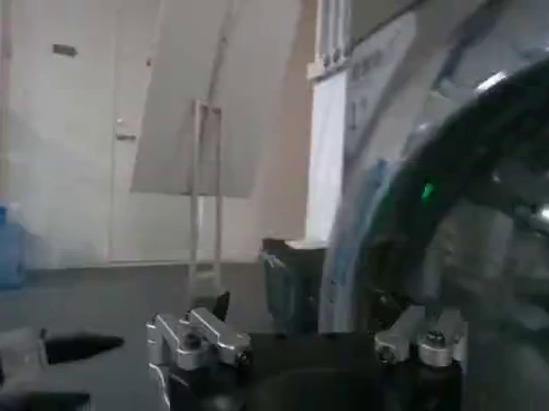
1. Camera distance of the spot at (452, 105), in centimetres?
Maybe 29.6 cm.
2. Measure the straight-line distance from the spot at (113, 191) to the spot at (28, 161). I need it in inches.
Roughly 23.9 in.
